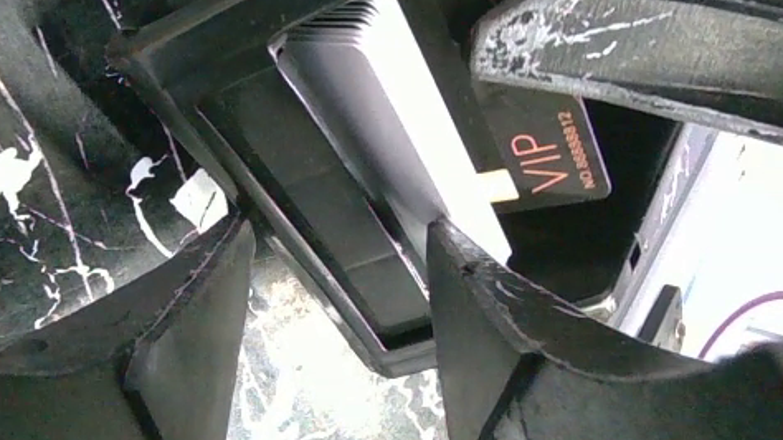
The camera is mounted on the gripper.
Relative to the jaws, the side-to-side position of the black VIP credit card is 48 mm right.
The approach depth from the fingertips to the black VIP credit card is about 17 mm.
